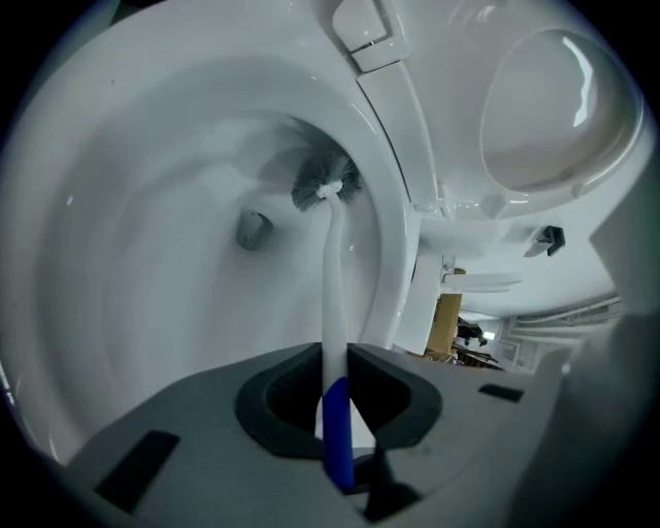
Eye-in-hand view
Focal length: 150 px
### Say how much deeper pixel x=188, y=285 sits than pixel x=342, y=136. Use mm. No need to be exact.
23 millimeters

### Say how much deeper pixel x=373, y=258 sits than the brush at x=332, y=269. Use mm. No need to be exact.
140 millimeters

### Say how much deeper pixel x=422, y=301 sits than pixel x=226, y=260. Use mm. No need to be exact.
619 millimeters

### Say how much deeper pixel x=397, y=272 sits than pixel x=353, y=139. Use mm. No need to be exact.
99 millimeters

### How distant is pixel x=188, y=285 from the brush at x=332, y=269? Use mm. No need to be exact.
184 millimeters

